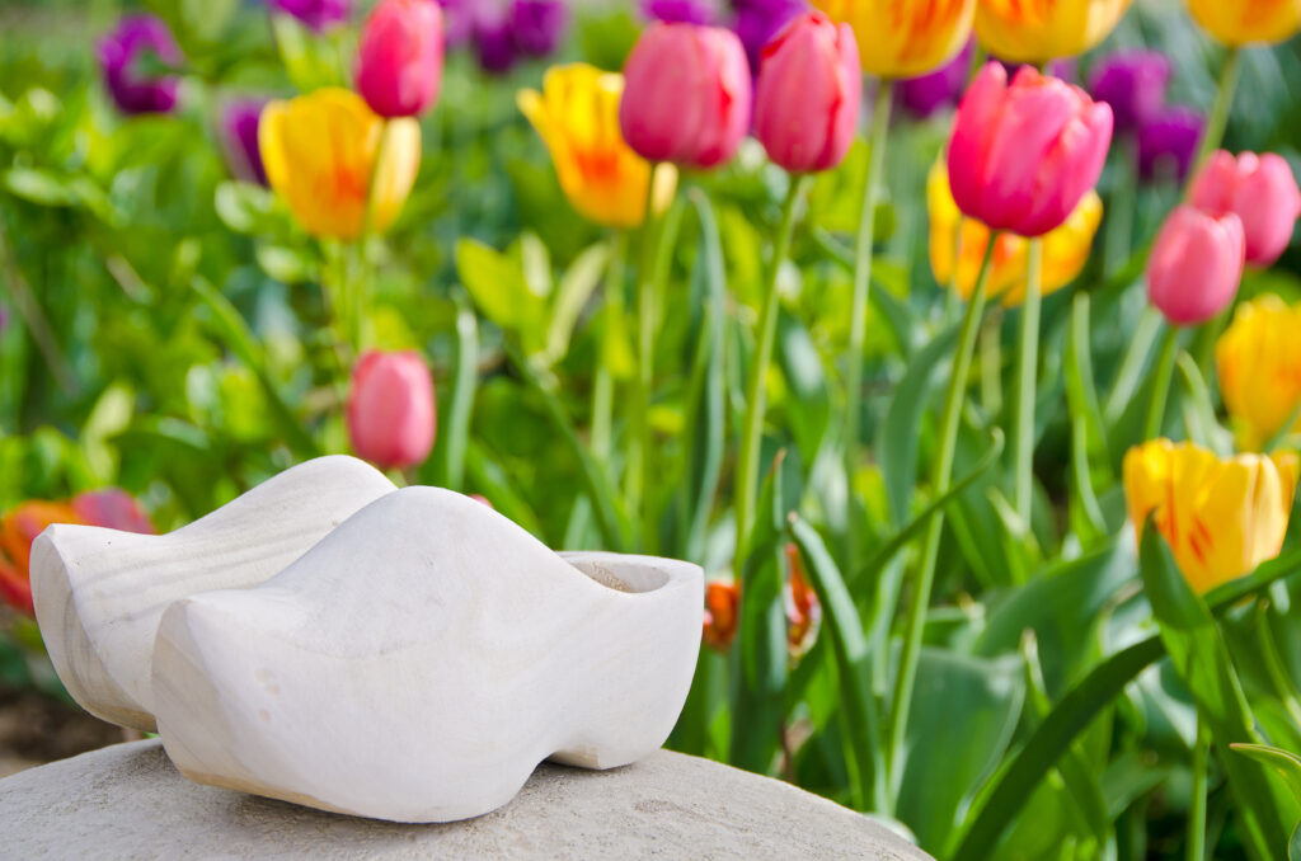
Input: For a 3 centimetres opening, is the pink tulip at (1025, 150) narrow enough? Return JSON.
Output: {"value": false}
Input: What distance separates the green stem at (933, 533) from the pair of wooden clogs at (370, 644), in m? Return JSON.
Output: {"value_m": 0.295}
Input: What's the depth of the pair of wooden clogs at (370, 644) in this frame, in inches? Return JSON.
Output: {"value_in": 24.1}
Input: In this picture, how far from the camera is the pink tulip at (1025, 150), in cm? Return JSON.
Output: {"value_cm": 75.2}
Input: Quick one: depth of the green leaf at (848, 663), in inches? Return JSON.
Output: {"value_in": 31.2}
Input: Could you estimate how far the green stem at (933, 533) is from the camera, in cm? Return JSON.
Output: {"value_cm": 82.1}
